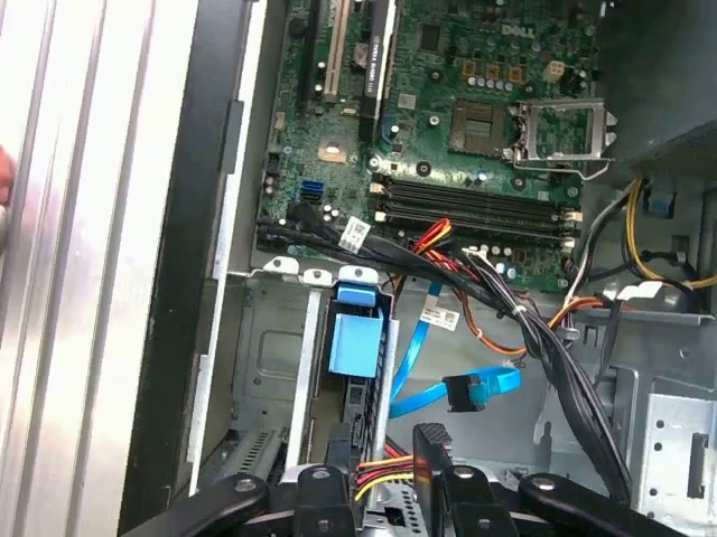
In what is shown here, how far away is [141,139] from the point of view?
1.170 feet

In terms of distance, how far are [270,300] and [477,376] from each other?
211 millimetres

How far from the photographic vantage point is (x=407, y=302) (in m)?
0.354

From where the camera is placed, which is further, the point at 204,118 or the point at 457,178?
the point at 457,178

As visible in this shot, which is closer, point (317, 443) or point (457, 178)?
point (317, 443)

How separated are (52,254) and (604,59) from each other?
1.527 feet

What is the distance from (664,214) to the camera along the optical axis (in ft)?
1.173

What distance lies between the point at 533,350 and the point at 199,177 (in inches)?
8.56

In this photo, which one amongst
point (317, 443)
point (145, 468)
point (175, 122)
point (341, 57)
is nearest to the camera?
point (145, 468)

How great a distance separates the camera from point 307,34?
0.340m

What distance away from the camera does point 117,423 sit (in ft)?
1.142

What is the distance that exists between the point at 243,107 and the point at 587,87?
11.40 inches

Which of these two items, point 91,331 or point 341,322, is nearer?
point 341,322

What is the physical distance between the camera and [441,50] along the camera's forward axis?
0.349 m

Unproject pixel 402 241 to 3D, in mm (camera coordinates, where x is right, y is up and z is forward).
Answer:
(36, 25, 340)

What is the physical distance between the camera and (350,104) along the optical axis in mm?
343

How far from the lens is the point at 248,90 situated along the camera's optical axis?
190 millimetres

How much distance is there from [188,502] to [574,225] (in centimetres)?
31.8

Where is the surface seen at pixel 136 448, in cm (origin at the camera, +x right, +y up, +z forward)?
(-8.7, -6.9, 17.5)

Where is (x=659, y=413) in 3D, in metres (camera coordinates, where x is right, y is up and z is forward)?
(0.135, -0.062, 0.195)

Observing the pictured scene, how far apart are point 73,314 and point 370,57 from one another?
11.66 inches

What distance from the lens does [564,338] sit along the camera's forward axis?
0.314 metres

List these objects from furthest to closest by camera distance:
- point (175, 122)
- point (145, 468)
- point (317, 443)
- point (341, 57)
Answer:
point (175, 122) > point (341, 57) > point (317, 443) > point (145, 468)
